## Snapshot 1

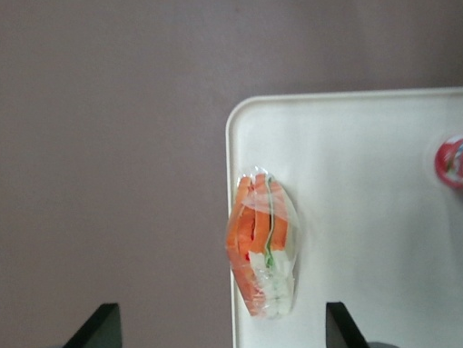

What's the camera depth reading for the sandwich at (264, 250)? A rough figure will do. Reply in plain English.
Close to 28 centimetres.
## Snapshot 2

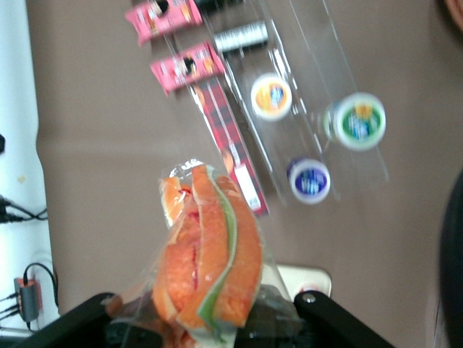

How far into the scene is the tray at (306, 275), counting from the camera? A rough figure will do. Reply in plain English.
Close to 60 centimetres.
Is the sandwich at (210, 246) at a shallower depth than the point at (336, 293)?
Yes
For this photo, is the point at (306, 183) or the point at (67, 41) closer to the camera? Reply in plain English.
The point at (306, 183), it seems.
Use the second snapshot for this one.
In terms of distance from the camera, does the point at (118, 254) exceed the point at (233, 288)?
Yes
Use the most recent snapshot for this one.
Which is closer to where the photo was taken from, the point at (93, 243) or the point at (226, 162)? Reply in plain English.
The point at (226, 162) is closer.
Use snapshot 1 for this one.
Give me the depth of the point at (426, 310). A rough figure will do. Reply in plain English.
It's roughly 34 centimetres from the lens.
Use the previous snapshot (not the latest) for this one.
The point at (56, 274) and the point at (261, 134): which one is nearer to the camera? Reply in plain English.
The point at (261, 134) is closest.
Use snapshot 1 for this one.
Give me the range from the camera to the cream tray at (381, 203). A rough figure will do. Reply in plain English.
Its depth is about 34 centimetres.
